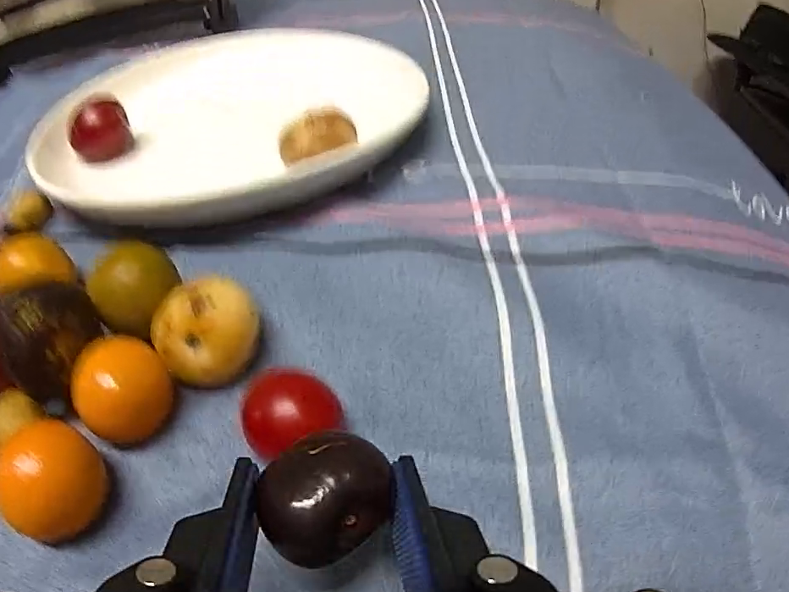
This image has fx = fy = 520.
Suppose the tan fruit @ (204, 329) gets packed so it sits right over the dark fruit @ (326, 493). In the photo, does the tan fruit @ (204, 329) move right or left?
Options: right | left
right

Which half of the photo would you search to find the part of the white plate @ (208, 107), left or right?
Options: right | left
left

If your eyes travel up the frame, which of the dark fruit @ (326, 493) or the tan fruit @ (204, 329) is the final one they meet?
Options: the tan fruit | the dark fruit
the tan fruit

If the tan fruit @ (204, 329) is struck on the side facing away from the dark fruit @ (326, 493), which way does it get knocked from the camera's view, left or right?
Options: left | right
right

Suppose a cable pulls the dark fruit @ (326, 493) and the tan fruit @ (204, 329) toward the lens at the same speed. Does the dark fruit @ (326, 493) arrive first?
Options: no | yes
yes

